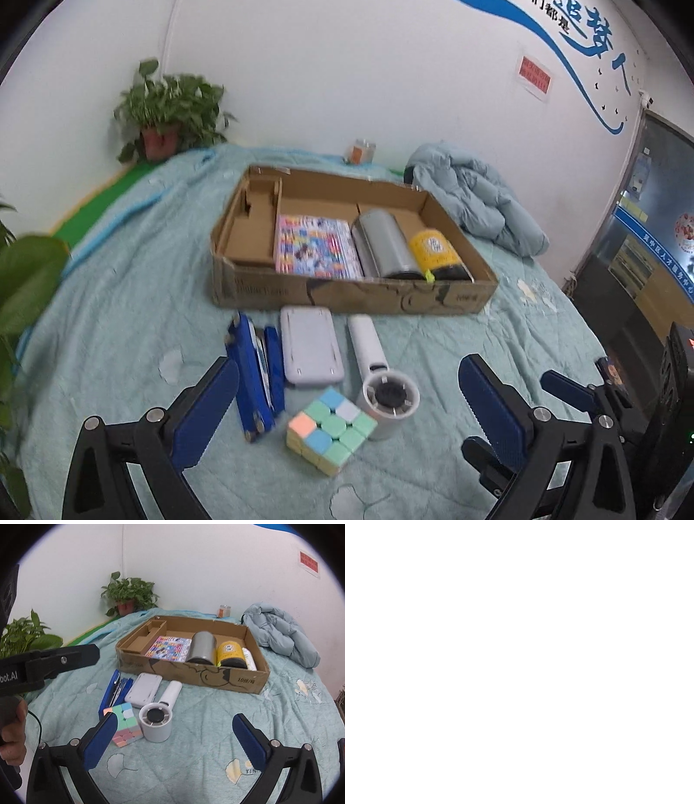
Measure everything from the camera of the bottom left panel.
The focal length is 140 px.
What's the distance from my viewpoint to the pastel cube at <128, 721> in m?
0.214
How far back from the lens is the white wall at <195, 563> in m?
0.865
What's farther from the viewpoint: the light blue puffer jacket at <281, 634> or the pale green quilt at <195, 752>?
light blue puffer jacket
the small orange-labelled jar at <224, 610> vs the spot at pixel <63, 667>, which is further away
small orange-labelled jar at <224, 610>
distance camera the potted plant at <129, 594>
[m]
0.865
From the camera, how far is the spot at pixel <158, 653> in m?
0.434
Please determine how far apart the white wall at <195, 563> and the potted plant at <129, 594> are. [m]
0.574
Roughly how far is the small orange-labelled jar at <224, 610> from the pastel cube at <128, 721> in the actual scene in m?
0.993
